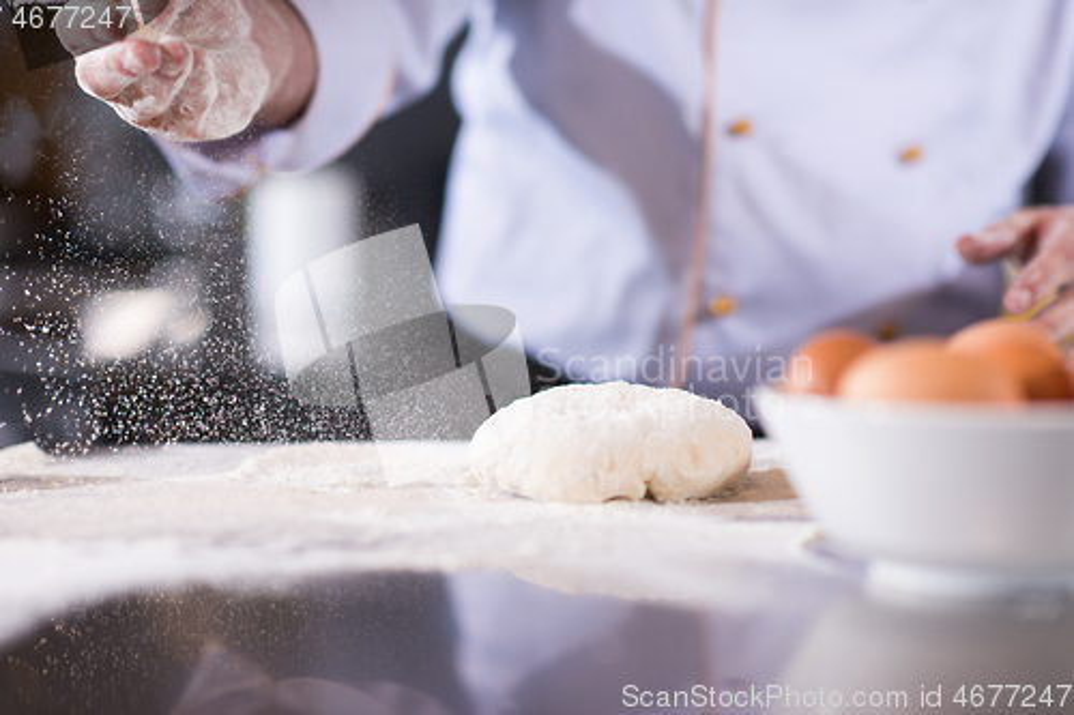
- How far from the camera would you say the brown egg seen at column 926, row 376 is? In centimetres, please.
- 38.9cm
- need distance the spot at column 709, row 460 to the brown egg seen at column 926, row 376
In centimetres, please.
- 22.6cm
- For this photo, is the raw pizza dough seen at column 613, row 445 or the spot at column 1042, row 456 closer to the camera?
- the spot at column 1042, row 456
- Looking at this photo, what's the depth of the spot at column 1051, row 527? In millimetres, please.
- 385mm
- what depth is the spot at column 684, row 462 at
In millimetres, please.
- 601mm
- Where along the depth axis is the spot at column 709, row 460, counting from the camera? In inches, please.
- 23.9in
